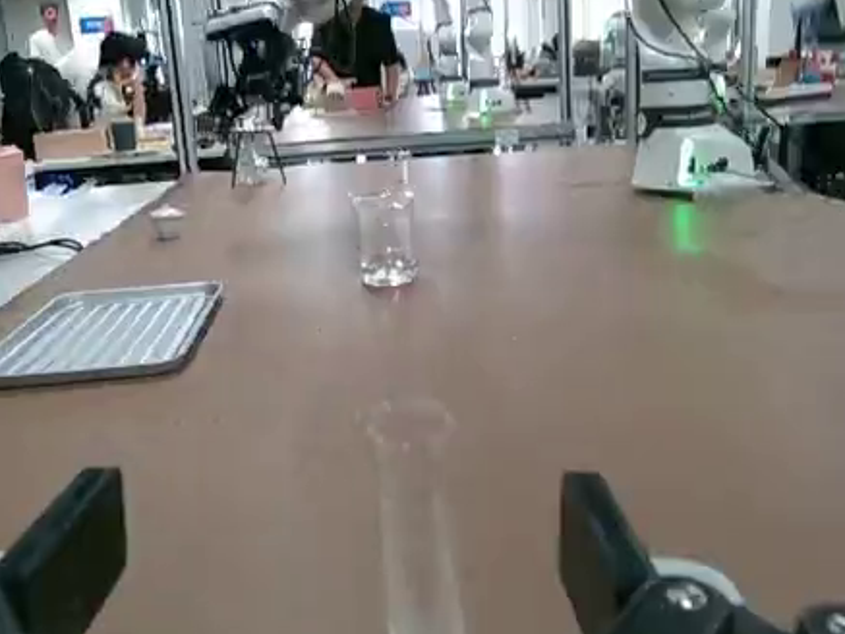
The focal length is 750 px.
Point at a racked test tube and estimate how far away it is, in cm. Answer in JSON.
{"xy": [410, 536], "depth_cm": 40.8}
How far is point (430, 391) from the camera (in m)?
0.588
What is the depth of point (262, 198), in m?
1.518
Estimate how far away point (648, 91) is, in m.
1.264
